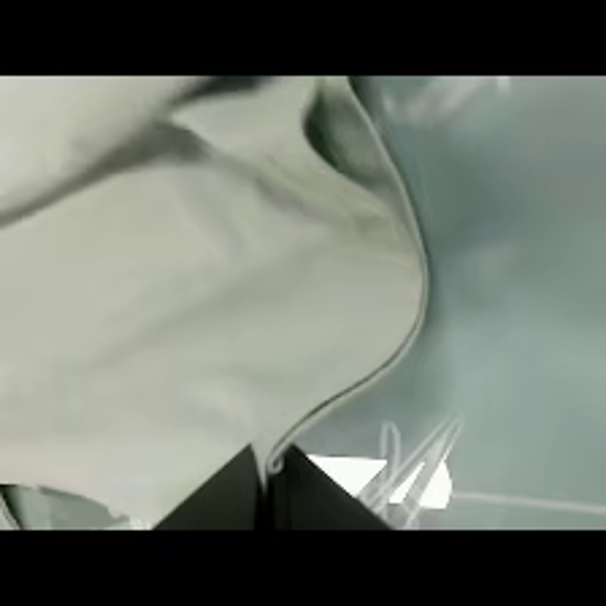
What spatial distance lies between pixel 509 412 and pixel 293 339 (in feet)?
0.253

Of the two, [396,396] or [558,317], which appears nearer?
[558,317]

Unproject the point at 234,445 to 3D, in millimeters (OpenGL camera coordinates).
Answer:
(-12, -45, -260)

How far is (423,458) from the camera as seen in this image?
210 mm

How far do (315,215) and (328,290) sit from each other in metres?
0.026

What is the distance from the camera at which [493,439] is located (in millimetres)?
188

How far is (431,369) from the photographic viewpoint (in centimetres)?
19.3

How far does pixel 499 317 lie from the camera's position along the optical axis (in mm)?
168

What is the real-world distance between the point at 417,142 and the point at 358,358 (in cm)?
7.7

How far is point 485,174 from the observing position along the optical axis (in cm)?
15.1

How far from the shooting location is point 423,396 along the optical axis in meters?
0.199

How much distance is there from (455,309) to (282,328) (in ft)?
0.219

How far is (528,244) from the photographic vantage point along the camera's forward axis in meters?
0.153

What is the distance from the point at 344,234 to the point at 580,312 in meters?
0.071

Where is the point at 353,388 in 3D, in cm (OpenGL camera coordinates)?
(3.2, -1.8, -21.7)

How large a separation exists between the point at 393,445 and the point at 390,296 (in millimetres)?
56

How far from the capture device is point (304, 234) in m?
0.201

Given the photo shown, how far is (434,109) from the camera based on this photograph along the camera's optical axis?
153 mm

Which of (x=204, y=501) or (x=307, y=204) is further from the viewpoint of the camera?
(x=307, y=204)

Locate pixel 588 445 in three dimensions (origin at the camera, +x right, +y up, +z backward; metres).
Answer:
(0.088, -0.029, -0.169)
